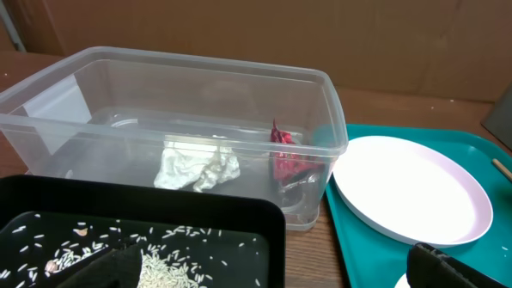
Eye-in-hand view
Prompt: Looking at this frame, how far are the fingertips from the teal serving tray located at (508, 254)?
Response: 327 millimeters

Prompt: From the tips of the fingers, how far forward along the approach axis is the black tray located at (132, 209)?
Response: 148 millimeters

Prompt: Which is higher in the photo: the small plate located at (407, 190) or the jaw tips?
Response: the small plate located at (407, 190)

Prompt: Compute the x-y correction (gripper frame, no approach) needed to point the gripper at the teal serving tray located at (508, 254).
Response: right by 249 millimeters, then down by 152 millimeters

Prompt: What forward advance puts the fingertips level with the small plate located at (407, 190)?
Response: 227 millimeters

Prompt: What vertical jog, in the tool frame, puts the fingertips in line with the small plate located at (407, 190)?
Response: down by 123 millimeters

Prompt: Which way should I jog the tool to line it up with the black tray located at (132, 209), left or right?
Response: left

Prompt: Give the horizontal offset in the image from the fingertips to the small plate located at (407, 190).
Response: right by 167 millimeters

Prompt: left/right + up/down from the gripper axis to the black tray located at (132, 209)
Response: left by 139 millimeters, then down by 94 millimeters

